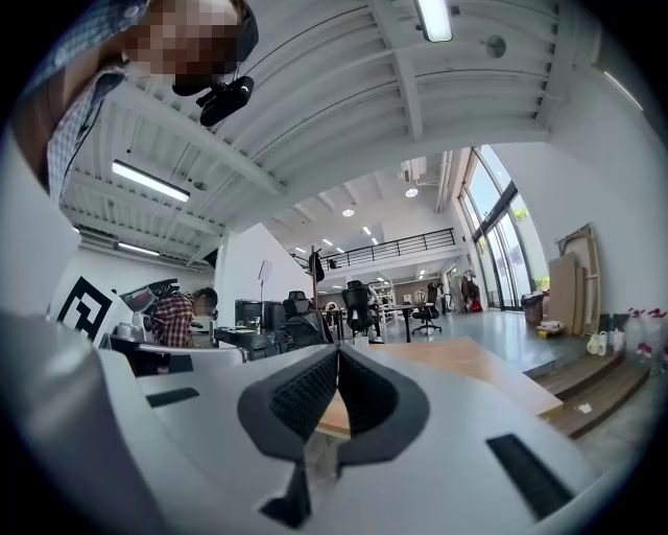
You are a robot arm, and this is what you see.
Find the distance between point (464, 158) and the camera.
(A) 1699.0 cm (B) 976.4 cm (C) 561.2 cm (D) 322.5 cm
(D) 322.5 cm
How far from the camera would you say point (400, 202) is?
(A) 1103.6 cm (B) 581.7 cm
(B) 581.7 cm
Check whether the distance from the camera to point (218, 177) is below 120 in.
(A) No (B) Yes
(B) Yes
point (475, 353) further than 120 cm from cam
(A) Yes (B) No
(B) No
